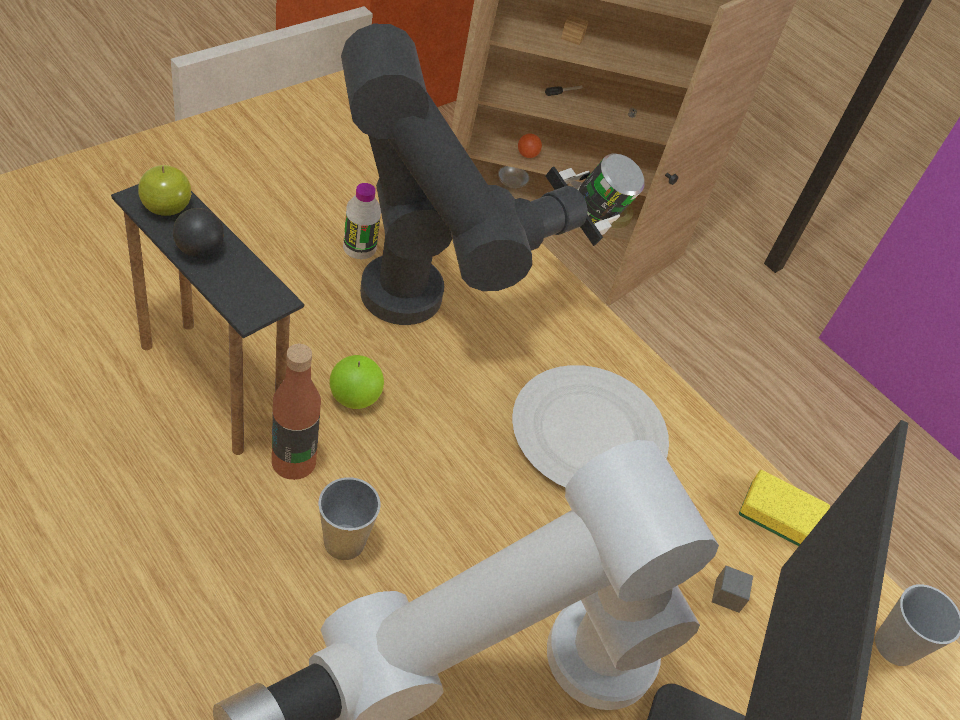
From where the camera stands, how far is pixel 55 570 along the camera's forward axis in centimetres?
124.5

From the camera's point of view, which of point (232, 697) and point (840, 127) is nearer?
point (232, 697)

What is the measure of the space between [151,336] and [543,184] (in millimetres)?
1811

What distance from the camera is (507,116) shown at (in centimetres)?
296.5

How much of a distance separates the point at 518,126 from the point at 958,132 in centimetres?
116.8

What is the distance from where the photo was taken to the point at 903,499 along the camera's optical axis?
8.369 feet

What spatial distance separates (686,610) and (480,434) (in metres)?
0.45

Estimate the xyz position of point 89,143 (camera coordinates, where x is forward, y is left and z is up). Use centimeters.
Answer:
(287.9, 109.6, 60.8)

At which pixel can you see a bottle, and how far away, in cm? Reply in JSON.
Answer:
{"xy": [362, 223], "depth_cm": 160.7}

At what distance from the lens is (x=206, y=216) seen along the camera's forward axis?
120.5cm

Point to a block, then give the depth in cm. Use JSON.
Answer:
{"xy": [732, 589], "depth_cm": 134.2}

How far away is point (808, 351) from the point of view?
282.9 cm

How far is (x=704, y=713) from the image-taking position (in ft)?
4.12

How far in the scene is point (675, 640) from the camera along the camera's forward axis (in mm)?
1156

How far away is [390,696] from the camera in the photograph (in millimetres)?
1087

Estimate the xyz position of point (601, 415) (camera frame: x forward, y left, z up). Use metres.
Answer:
(1.537, -0.182, -0.083)

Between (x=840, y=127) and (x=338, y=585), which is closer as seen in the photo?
(x=338, y=585)

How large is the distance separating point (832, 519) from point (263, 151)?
115.0 cm

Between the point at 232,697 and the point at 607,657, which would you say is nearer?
the point at 232,697
